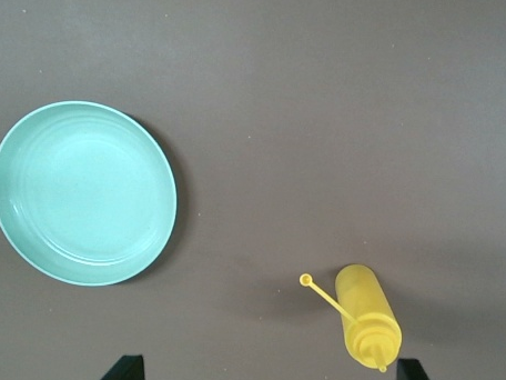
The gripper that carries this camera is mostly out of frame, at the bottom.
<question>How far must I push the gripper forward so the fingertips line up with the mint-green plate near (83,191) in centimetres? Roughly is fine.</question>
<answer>32 centimetres</answer>
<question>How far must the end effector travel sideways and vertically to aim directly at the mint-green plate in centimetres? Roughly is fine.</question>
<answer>left by 23 centimetres, up by 4 centimetres</answer>
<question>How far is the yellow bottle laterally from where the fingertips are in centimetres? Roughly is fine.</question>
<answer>right by 7 centimetres</answer>
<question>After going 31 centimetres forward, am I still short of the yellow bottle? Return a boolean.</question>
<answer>false</answer>
